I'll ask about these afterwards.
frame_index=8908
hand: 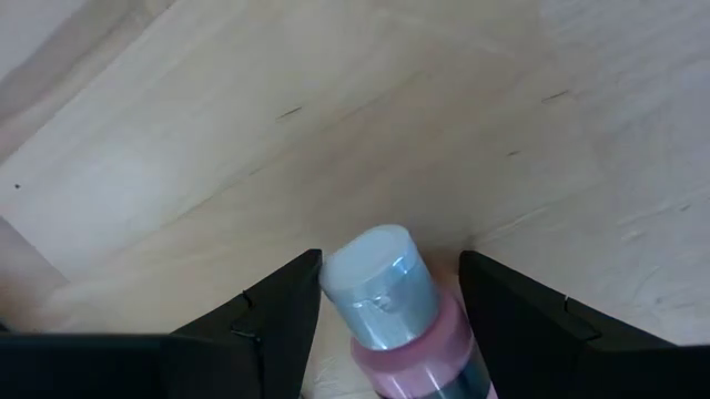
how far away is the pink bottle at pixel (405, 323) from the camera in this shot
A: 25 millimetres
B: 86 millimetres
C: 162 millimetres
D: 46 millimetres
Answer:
B
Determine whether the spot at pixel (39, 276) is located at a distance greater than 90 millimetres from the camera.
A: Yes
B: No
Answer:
A
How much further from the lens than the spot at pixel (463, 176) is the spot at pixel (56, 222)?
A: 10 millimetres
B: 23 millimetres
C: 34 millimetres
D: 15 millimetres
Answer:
C
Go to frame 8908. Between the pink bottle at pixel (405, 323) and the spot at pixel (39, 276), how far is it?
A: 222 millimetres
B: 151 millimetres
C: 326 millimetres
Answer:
B
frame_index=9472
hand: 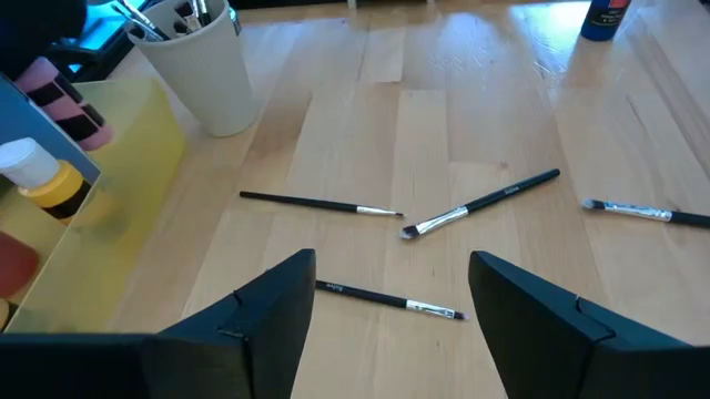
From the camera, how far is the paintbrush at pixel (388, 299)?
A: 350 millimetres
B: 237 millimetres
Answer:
B
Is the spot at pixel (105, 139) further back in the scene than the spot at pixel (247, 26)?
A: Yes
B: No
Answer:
B
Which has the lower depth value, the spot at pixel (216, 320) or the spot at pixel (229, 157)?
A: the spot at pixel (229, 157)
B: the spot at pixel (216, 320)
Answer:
B
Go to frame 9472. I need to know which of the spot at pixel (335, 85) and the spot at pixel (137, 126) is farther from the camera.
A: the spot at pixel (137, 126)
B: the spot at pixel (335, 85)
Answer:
B
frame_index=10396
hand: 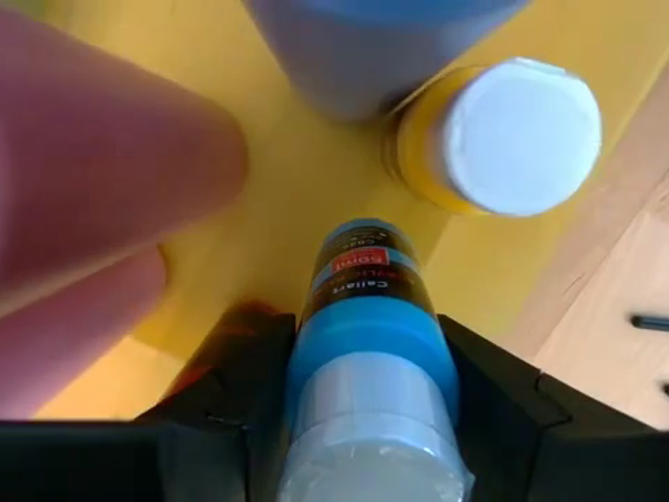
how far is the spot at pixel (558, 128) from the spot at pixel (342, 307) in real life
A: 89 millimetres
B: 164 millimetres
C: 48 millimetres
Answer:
C
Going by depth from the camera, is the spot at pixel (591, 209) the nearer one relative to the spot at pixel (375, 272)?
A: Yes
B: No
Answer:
B
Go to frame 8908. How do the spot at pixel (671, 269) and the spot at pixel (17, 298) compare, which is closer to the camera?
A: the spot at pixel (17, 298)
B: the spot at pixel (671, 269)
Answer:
B
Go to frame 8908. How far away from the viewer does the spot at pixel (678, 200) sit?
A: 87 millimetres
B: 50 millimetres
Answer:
A
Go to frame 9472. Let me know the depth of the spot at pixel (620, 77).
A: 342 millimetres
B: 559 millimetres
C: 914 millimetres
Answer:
A
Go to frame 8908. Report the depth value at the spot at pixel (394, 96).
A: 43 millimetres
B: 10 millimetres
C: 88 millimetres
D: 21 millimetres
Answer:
C
